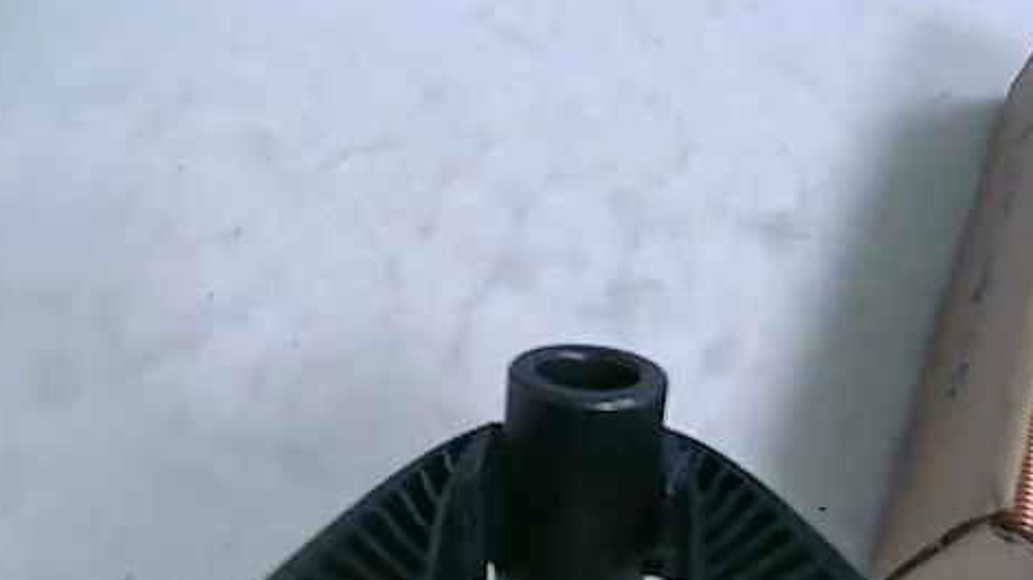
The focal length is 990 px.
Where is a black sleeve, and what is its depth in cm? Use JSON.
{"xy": [579, 499], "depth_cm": 12.0}
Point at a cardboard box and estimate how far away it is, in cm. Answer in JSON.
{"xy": [990, 317], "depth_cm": 18.6}
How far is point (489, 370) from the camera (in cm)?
20.1
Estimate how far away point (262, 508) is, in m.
0.181
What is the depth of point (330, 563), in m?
0.102
